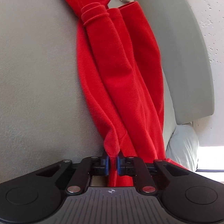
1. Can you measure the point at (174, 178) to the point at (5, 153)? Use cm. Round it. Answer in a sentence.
From the point at (174, 178) to the point at (5, 153) it is 11 centimetres.
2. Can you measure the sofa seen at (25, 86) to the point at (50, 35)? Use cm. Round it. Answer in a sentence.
From the sofa seen at (25, 86) to the point at (50, 35) it is 6 centimetres.
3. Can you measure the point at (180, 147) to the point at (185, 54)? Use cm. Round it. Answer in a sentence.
From the point at (180, 147) to the point at (185, 54) it is 41 centimetres.
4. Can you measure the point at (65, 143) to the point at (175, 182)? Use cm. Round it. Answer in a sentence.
From the point at (65, 143) to the point at (175, 182) it is 9 centimetres.
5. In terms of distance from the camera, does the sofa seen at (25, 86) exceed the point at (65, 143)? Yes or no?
no
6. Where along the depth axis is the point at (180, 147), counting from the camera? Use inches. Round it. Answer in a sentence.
Along the camera's viewing axis, the point at (180, 147) is 19 inches out.
